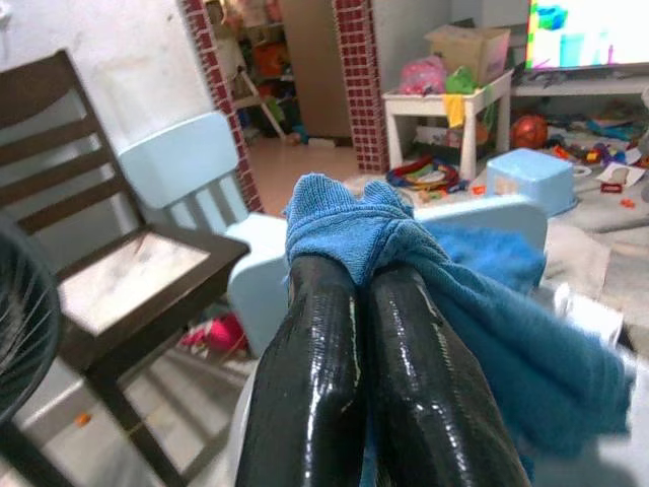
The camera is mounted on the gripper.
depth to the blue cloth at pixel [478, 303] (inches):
4.1
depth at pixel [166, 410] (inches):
42.7
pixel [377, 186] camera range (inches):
4.8
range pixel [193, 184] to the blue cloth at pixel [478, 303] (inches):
47.4
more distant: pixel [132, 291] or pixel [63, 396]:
pixel [63, 396]
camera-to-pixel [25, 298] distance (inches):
16.1
